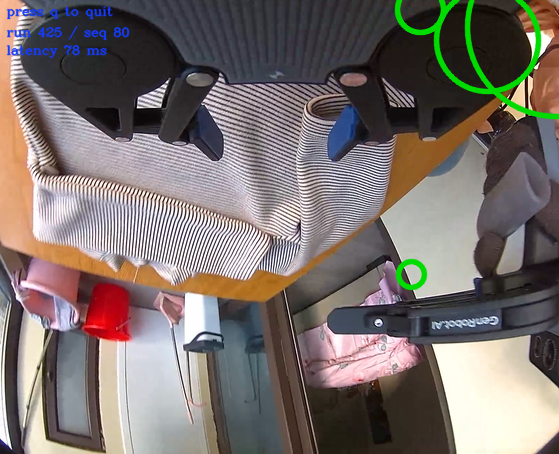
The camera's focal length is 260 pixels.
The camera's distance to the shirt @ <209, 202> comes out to 0.25 m.
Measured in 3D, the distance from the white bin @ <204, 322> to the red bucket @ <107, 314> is 0.62 m.
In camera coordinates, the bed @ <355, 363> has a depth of 1.31 m.
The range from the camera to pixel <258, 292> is 0.48 m.
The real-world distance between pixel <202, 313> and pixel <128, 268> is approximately 1.19 m.
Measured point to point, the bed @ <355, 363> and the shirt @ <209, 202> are 1.48 m apart.
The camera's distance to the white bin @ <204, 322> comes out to 1.39 m.
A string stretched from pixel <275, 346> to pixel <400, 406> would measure 2.87 m.
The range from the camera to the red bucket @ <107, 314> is 1.26 m.
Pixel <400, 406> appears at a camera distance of 2.50 m.
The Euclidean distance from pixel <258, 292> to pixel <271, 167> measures 0.32 m.
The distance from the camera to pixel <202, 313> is 1.43 m.
